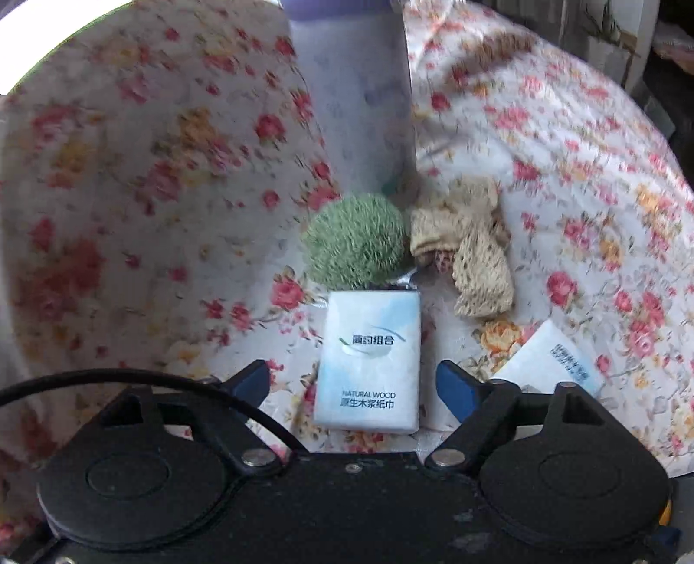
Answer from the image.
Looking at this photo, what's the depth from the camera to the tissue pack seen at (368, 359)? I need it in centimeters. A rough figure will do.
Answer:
15 centimeters.
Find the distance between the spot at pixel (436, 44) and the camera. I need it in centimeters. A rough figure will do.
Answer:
29 centimeters.
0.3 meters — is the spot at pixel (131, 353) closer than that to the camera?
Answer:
Yes.
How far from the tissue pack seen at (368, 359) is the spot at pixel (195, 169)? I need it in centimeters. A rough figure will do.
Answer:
15 centimeters.
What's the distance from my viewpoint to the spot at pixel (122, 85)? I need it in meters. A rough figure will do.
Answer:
0.13 meters.
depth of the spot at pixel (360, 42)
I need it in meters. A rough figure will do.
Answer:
0.12 meters.
